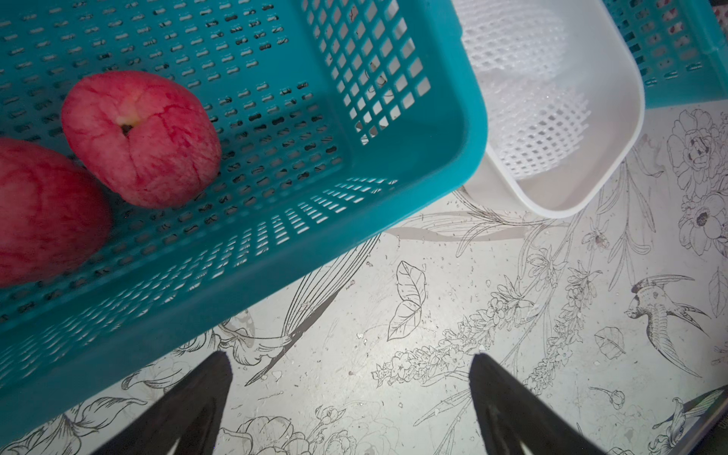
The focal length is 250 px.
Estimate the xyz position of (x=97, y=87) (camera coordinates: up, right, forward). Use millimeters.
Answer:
(60, -121, 121)

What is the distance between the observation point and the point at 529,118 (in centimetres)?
19.4

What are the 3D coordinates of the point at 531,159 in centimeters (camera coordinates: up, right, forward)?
(4.8, 14.4, 20.4)

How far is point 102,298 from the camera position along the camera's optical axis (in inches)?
6.73

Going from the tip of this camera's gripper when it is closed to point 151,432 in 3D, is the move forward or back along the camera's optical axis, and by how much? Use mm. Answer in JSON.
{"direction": "back", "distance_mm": 34}

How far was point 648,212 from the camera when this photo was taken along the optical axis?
30.2cm

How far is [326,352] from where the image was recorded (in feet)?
0.69

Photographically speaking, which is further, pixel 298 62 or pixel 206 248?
pixel 298 62

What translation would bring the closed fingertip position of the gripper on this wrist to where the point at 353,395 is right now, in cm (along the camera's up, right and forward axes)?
(-8.5, 0.1, 11.8)

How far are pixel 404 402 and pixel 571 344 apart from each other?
193mm

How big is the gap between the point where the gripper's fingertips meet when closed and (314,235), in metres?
0.05

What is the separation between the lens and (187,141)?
13.7cm

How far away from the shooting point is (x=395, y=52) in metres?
0.15

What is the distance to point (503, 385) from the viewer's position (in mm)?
76

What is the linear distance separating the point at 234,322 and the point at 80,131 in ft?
0.46

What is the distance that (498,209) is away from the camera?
24.0 centimetres

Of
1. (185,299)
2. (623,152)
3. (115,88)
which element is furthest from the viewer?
(623,152)

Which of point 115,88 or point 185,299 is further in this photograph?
point 115,88

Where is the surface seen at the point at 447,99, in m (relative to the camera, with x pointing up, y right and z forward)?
(0.060, 0.049, 0.131)

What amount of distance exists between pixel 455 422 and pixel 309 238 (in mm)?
238

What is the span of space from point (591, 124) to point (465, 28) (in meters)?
0.14

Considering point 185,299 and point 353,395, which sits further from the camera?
point 353,395

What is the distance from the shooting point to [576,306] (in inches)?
10.71

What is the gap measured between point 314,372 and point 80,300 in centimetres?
16.8

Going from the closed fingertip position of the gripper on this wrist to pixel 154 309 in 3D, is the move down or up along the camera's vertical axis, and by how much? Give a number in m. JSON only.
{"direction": "up", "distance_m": 0.018}

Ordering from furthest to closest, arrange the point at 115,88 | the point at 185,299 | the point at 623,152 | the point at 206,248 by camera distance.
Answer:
the point at 623,152 > the point at 206,248 > the point at 115,88 > the point at 185,299

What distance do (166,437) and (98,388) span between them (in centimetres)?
4.9
